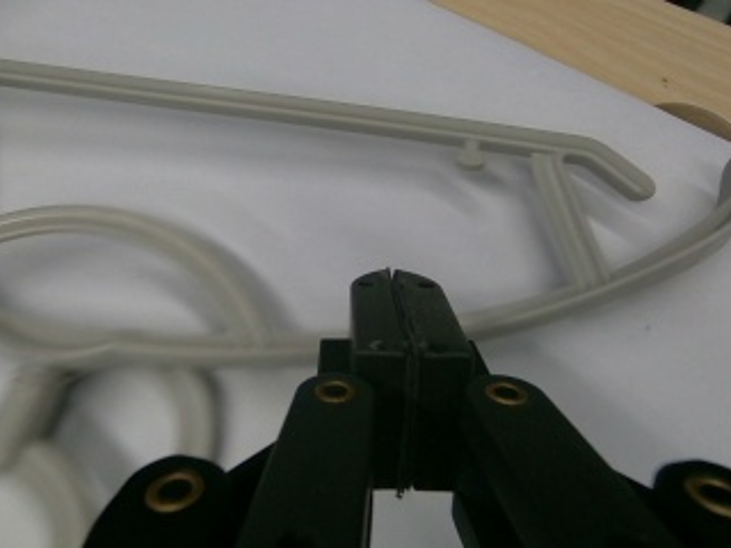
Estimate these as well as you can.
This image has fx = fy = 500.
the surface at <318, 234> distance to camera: 7in.
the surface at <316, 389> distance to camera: 3in.
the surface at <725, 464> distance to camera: 6in.
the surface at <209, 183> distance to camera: 8in.
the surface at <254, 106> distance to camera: 8in.
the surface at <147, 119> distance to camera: 8in.
